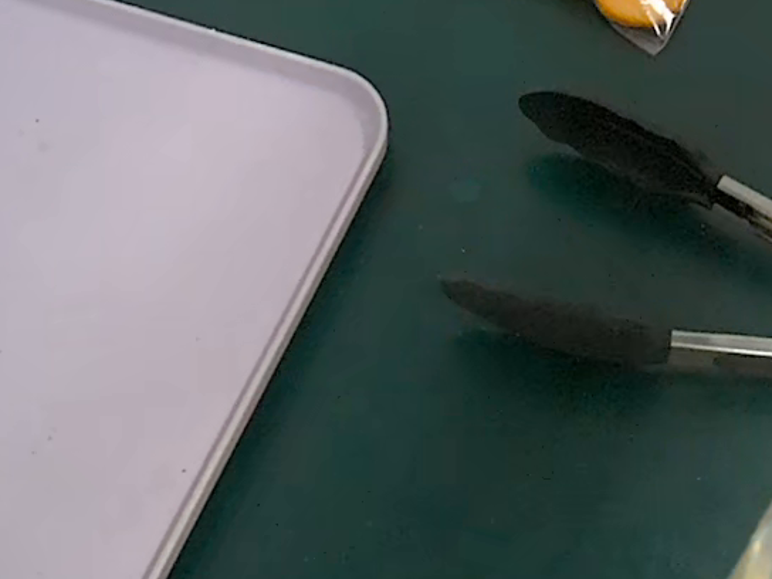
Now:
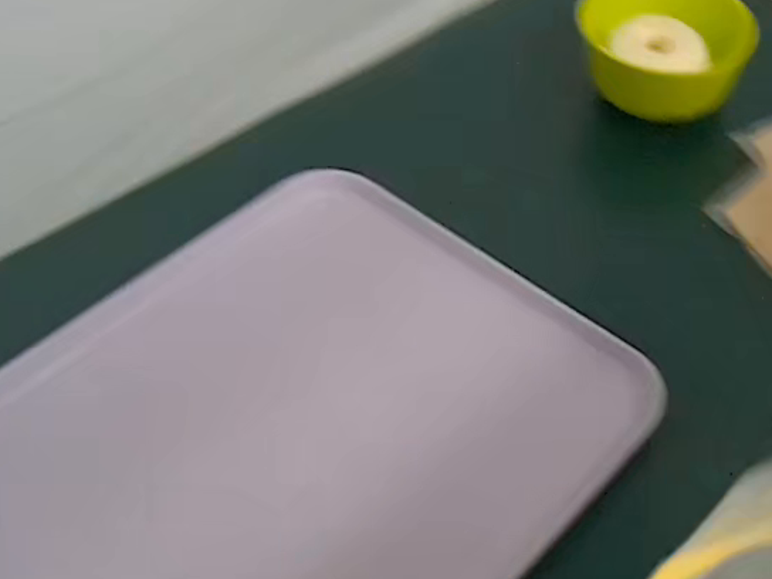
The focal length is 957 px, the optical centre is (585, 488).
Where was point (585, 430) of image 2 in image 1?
[307, 180]
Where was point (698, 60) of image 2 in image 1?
out of view
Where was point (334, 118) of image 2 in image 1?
out of view
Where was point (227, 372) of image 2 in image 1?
out of view
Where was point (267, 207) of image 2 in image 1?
out of view
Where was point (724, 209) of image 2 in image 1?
out of view
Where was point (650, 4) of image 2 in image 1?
out of view
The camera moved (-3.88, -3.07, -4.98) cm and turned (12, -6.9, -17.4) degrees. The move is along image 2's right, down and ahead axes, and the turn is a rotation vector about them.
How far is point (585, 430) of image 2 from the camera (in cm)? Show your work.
In image 1: (307, 180)
Lens distortion: small, but non-square pixels can throw off triangulation
Estimated depth ≈ 48.5 cm
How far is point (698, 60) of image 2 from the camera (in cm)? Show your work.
In image 1: out of view, so can't triangulate
Estimated depth ≈ 62.2 cm
